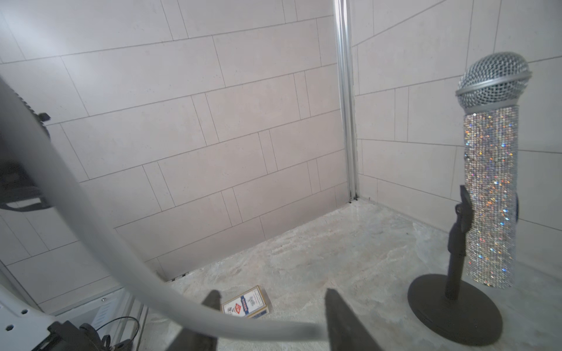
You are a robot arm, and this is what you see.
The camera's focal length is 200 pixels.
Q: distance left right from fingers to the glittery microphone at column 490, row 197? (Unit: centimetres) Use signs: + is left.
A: -22.6
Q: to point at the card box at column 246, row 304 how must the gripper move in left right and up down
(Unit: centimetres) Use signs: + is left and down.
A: 5.9, 30.5
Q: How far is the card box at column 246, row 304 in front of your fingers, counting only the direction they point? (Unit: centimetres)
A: 20.4
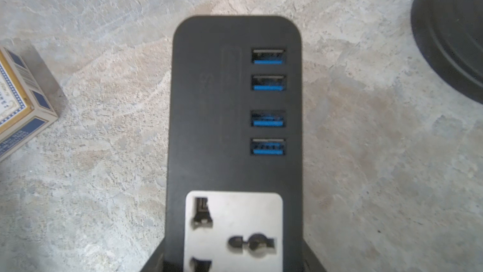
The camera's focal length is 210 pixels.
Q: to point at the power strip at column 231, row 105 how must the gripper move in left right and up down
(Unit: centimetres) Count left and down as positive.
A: 0.0, -6.0
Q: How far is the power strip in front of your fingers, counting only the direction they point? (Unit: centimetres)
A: 0.5
